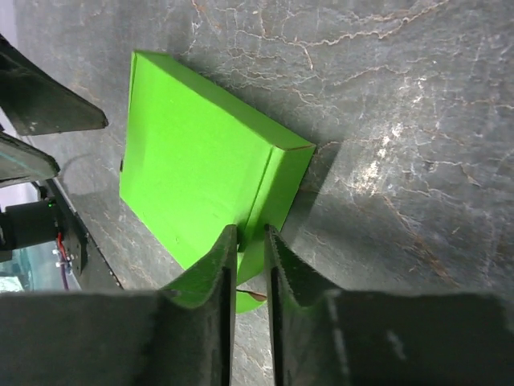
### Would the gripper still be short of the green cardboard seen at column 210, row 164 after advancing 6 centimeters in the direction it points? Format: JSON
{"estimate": false}

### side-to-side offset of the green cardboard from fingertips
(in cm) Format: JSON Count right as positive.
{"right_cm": -1.9}

